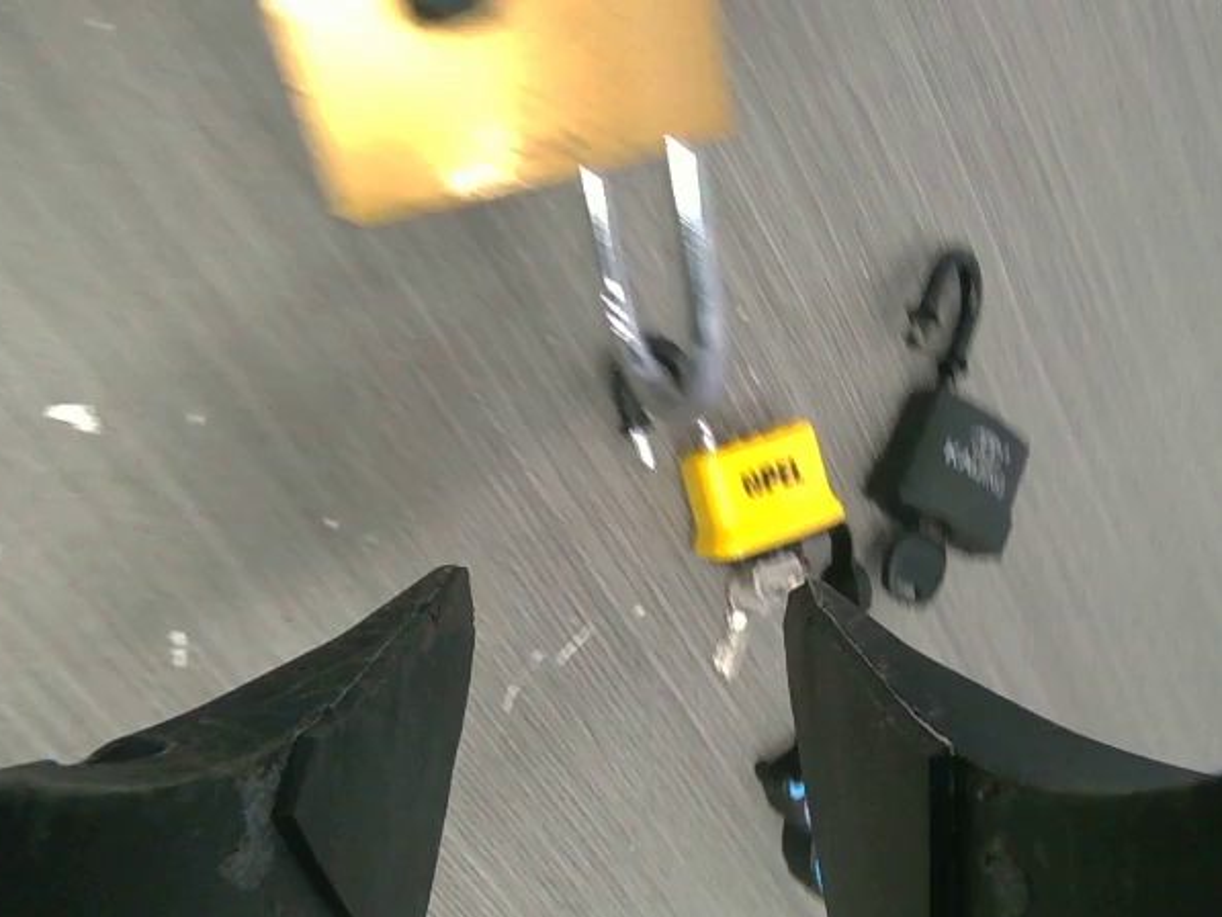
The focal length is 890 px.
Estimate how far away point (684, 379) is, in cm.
29.9
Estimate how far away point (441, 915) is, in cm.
27.3
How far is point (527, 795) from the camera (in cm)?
28.4
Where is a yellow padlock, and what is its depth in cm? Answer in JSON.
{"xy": [764, 502], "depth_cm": 28.6}
